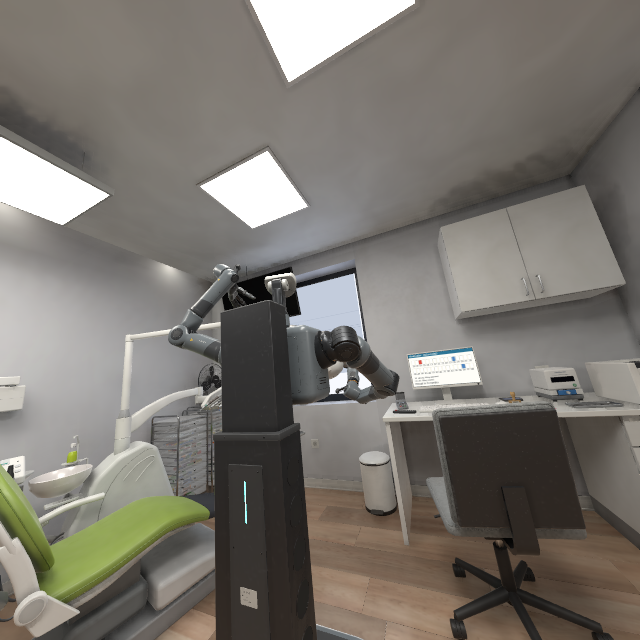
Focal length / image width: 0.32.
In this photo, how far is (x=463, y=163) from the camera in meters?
1.694

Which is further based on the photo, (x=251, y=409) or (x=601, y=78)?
(x=601, y=78)

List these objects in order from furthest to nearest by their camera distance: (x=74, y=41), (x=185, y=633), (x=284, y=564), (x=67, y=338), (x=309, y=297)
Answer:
(x=309, y=297) → (x=67, y=338) → (x=185, y=633) → (x=74, y=41) → (x=284, y=564)

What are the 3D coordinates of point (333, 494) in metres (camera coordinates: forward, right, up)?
(2.139, 0.123, -1.595)

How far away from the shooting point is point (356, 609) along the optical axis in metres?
1.095

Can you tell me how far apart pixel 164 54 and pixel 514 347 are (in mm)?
2730

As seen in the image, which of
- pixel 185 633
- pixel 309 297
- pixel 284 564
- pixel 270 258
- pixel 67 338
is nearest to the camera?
pixel 284 564

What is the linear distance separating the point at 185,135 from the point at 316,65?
0.780m

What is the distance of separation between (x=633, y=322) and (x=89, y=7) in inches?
129.92

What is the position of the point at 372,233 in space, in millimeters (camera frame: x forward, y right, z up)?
(2454, 551, 907)

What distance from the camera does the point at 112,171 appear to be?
1.460m

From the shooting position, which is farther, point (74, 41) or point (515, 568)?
point (515, 568)

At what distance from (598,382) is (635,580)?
936mm

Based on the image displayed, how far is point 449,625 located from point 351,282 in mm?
2490

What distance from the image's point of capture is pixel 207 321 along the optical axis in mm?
3132

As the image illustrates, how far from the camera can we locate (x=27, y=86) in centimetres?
102.7

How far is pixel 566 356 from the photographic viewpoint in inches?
68.79

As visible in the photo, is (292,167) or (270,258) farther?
(270,258)

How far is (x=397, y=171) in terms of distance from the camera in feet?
5.576

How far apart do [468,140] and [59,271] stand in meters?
3.162

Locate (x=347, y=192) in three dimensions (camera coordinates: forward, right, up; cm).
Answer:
(184.8, 21.7, 100.7)

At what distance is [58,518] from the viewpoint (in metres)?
1.631

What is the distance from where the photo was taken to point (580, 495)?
1603 millimetres
